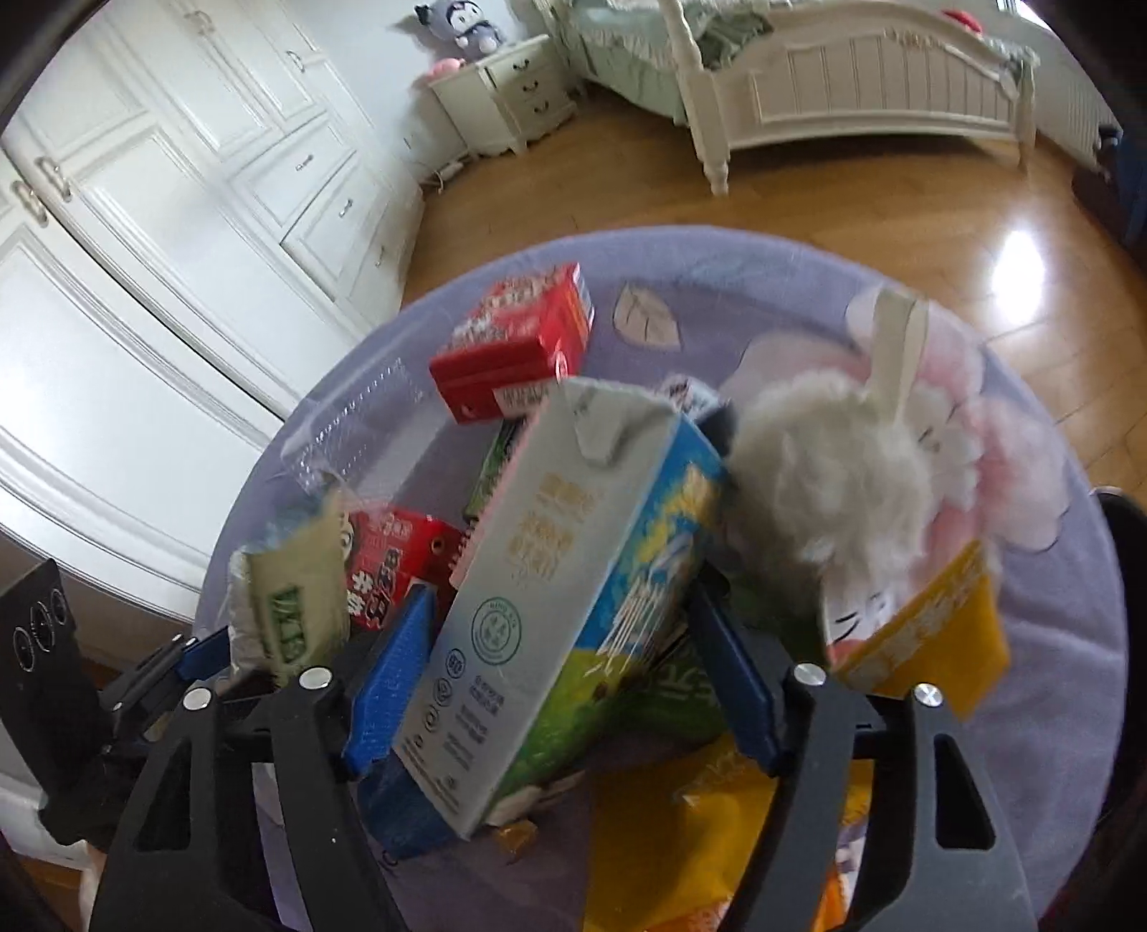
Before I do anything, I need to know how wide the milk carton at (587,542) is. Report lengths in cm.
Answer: about 4.7 centimeters
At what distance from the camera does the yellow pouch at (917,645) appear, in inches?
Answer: about 2.7 inches
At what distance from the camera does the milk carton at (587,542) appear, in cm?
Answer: about 8.7 centimeters
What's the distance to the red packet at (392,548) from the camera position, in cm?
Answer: about 15.8 centimeters
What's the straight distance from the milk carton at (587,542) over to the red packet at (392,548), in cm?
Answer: about 10.1 centimeters
